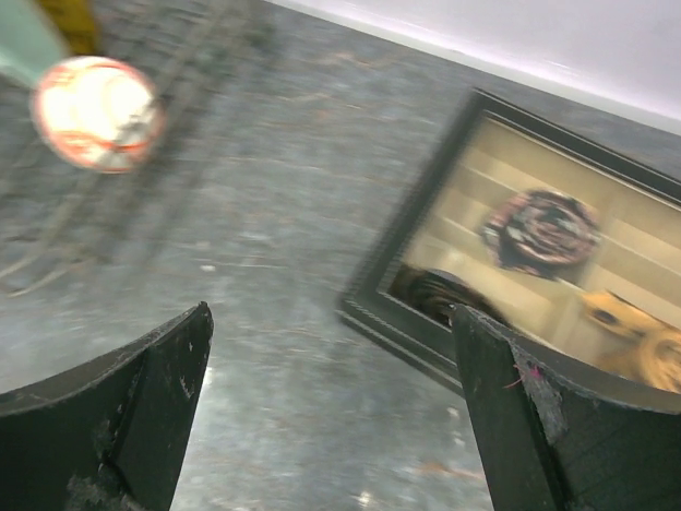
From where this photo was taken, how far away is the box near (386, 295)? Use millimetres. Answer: 330 mm.
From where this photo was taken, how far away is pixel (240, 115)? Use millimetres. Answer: 488 mm.
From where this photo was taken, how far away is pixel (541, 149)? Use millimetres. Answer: 384 mm.
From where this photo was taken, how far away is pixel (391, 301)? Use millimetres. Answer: 328 mm.
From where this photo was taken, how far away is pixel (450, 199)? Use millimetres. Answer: 364 mm.
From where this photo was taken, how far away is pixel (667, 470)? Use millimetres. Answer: 56 mm.
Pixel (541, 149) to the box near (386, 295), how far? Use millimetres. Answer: 201 mm.
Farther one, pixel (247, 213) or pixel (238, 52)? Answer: Pixel (238, 52).
